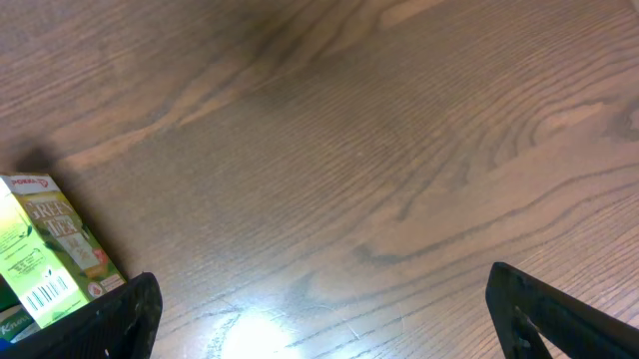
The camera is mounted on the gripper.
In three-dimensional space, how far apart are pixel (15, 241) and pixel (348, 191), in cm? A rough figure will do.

27 centimeters

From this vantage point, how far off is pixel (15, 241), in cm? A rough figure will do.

23 centimeters

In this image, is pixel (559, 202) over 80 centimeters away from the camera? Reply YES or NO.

NO

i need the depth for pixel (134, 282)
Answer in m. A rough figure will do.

0.08 meters

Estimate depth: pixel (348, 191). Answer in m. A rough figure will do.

0.32 meters

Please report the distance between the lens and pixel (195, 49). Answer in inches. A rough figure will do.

12 inches

